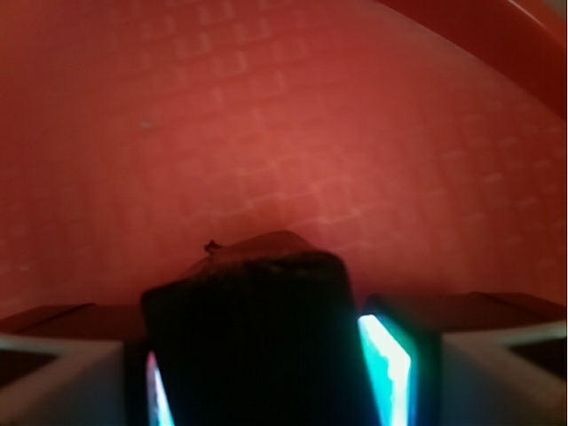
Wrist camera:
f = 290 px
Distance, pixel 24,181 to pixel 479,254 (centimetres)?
15.0 cm
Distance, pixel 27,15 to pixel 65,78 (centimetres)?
3.4 cm
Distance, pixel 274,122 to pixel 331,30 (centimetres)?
3.7 cm
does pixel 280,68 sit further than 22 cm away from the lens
No
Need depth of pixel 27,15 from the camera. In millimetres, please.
91 mm
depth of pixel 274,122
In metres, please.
0.092 m
